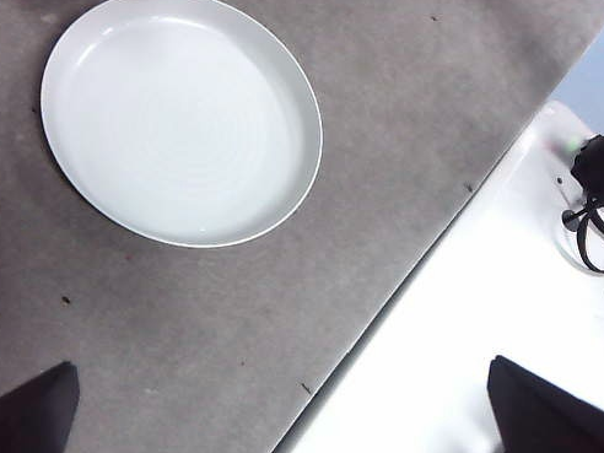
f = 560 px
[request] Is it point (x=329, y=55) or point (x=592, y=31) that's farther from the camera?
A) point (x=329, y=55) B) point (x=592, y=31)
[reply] B
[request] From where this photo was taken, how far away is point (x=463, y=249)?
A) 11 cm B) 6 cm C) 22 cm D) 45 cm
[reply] D
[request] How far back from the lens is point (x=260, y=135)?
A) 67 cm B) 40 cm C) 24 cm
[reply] B
